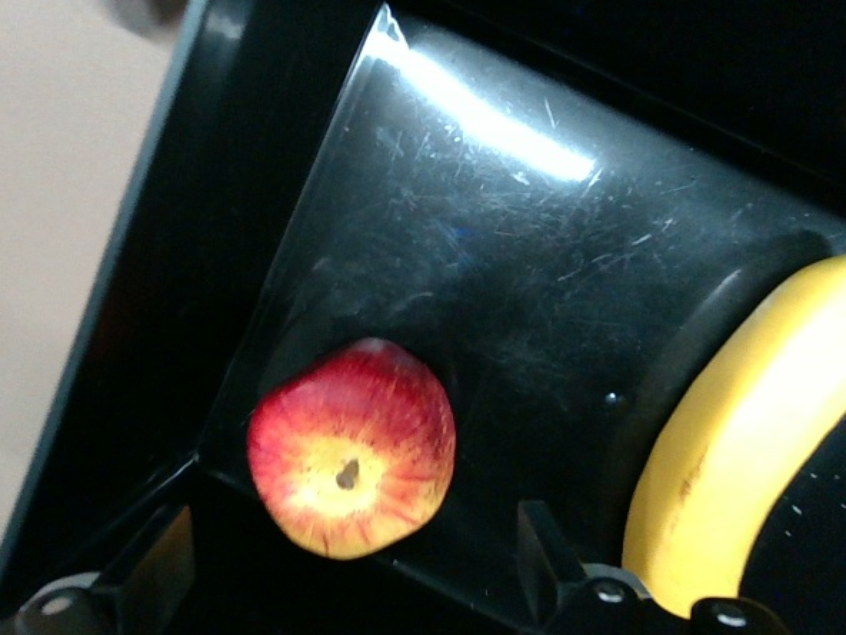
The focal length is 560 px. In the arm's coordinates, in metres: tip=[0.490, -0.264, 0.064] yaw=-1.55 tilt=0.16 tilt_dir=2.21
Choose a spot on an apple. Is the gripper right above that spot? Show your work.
Apple: at (352, 442)
Going straight down, the gripper lands at: (362, 504)
Offset right in the image ≈ -0.003 m
Offset up in the image ≈ 0.019 m
Image right, in the arm's axes = (cos(yaw), sin(yaw)) = (cos(-1.55), sin(-1.55)) = (0.021, -1.000)
Image up, in the arm's axes = (-sin(yaw), cos(yaw)) = (1.000, 0.021)
Move = offset right × image right + offset up × image up = -0.003 × (0.021, -1.000) + 0.019 × (1.000, 0.021) = (0.019, 0.003) m
Goal = tip + move = (0.490, -0.264) + (0.019, 0.003) = (0.509, -0.261) m
Distance to move = √(0.019² + 0.003²) = 0.019 m
Lined up (within 0.02 m)? 0.019 < 0.02, so yes
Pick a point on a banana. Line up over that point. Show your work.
Banana: at (758, 411)
Going straight down, the gripper lands at: (362, 504)
Offset right in the image ≈ 0.126 m
Offset up in the image ≈ 0.021 m
Image right, in the arm's axes = (cos(yaw), sin(yaw)) = (cos(-1.55), sin(-1.55)) = (0.021, -1.000)
Image up, in the arm's axes = (-sin(yaw), cos(yaw)) = (1.000, 0.021)
Move = offset right × image right + offset up × image up = 0.126 × (0.021, -1.000) + 0.021 × (1.000, 0.021) = (0.024, -0.126) m
Goal = tip + move = (0.490, -0.264) + (0.024, -0.126) = (0.514, -0.390) m
Distance to move = √(0.024² + (-0.126)²) = 0.128 m
Lined up before the move (within 0.02 m)? 0.128 ≥ 0.02, so no
